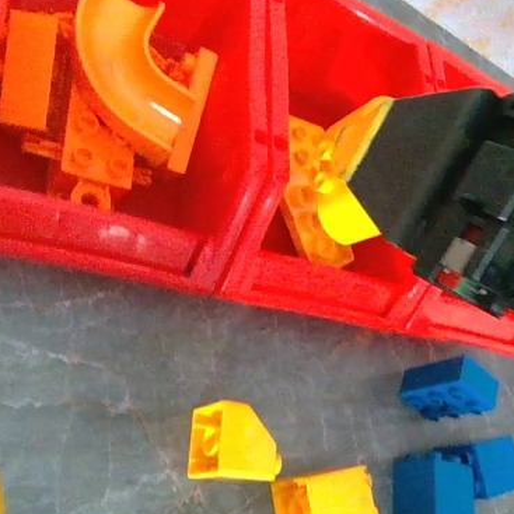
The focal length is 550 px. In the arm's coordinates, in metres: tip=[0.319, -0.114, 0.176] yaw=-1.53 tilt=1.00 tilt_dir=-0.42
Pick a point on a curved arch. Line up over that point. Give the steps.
Curved arch: at (135, 65)
Spot straight below the gripper: (38, 505)
Offset right in the image ~ 0.000 m
Offset up in the image ~ 0.180 m
Image right, in the arm's axes = (cos(yaw), sin(yaw)) = (cos(-1.53), sin(-1.53)) = (0.041, -0.999)
Image up, in the arm's axes = (-sin(yaw), cos(yaw)) = (0.999, 0.041)
Move = offset right * image right + offset up * image up = 0.000 * (0.041, -0.999) + 0.180 * (0.999, 0.041) = (0.180, 0.007) m
New position = tip + move = (0.319, -0.114) + (0.180, 0.007) = (0.499, -0.107) m
Length of the move = sqrt(0.180**2 + 0.007**2) = 0.180 m
Lined up before the move (within 0.02 m)? 0.180 >= 0.02, so no
